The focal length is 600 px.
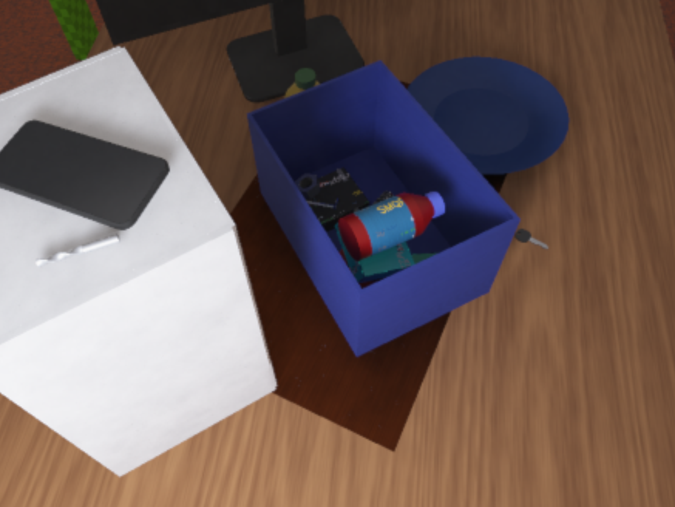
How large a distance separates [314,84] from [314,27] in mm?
293

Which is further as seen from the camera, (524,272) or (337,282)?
(524,272)

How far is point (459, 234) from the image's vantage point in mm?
824

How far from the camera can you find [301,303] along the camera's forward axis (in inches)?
32.33

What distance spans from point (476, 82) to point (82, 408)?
800 mm

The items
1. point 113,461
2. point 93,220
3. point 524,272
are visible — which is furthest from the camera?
point 524,272

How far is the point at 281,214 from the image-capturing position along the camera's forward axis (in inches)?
33.06

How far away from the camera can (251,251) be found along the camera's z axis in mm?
865

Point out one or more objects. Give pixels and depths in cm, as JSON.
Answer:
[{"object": "phone", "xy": [78, 173], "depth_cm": 47.2}, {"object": "bottle", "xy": [388, 223], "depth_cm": 69.9}, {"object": "plate", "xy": [493, 112], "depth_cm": 99.7}]

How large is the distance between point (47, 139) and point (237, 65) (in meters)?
0.617

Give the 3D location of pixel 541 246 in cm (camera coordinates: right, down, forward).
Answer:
(27.9, -1.0, 86.7)

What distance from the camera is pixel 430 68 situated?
40.28 inches

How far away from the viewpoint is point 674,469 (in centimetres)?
71.6

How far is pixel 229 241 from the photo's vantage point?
461mm

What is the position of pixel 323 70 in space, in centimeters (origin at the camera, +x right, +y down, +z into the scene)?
(-2.5, -31.9, 104.7)

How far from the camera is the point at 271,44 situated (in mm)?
1086

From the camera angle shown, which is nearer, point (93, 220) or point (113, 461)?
point (93, 220)

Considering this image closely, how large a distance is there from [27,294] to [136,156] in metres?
0.139
